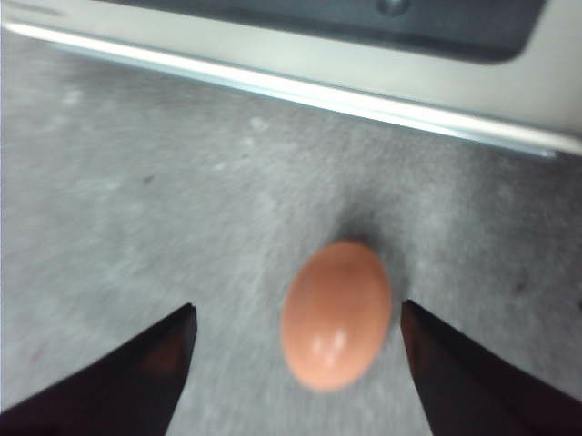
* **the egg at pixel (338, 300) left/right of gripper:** right
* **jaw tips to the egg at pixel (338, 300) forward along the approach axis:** 2.9 cm
